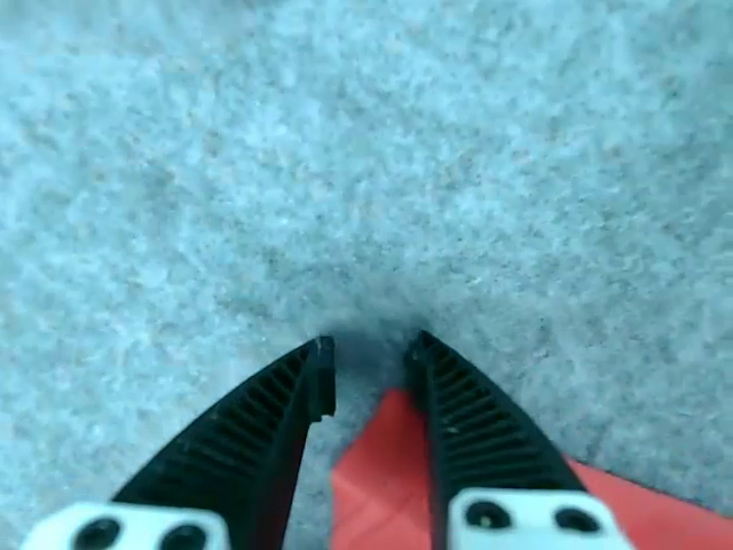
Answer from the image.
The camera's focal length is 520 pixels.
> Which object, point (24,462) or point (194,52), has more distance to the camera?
Point (24,462)
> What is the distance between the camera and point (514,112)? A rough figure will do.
Around 4 inches
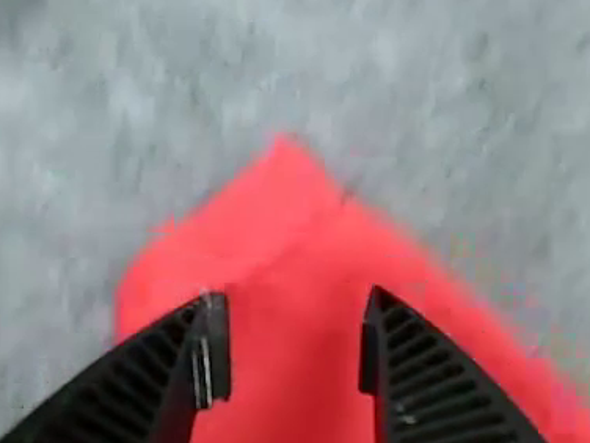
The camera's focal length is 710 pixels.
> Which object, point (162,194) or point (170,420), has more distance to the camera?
Point (162,194)
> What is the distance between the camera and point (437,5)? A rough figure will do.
Around 6 inches
